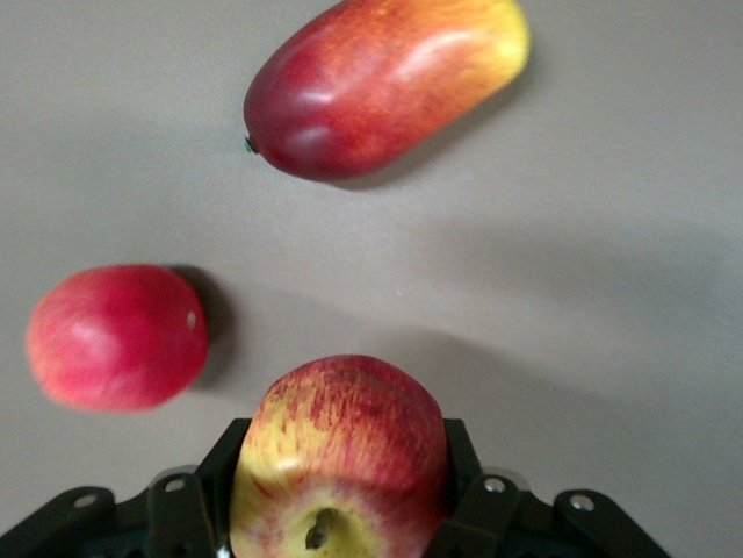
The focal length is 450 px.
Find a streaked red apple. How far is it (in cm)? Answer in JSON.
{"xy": [341, 470], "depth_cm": 11.1}
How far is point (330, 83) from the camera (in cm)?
17.1
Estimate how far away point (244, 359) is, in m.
0.26
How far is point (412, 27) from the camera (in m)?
0.17
